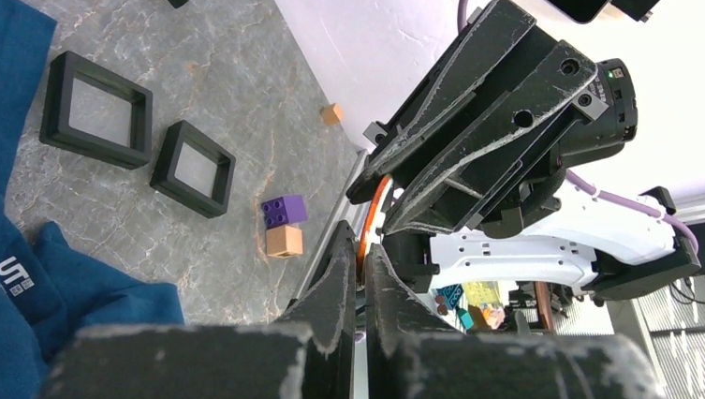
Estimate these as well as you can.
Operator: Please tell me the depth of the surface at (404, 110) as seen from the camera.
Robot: Depth: 22.6 cm.
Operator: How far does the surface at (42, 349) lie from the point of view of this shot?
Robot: Estimated at 25.0 cm.
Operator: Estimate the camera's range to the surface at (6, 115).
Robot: That's 27.0 cm.
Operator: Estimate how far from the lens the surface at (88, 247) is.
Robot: 29.7 cm from the camera.
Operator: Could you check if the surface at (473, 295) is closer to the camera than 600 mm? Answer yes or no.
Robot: No
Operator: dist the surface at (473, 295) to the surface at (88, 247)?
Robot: Best guess: 92.6 cm.
